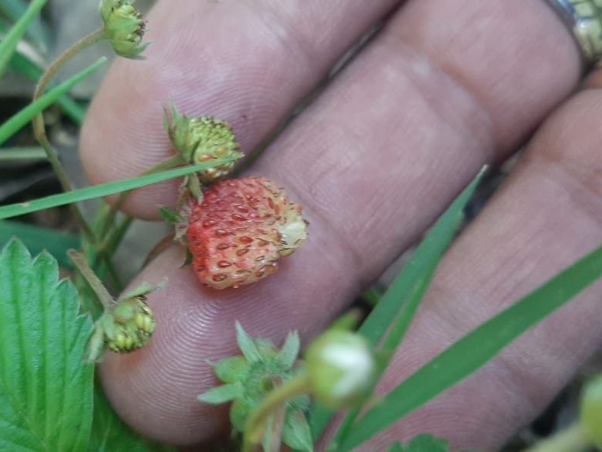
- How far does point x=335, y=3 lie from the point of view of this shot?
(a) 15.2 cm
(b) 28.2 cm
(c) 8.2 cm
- a
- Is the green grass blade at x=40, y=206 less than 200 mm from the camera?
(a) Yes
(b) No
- a
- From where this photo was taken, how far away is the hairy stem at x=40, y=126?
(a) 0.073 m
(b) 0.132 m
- b
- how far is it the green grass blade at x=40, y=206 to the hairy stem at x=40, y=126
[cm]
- 1.1 cm
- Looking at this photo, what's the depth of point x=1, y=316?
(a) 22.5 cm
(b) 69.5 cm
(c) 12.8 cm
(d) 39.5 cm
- c
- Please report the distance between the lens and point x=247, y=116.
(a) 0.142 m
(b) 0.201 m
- a
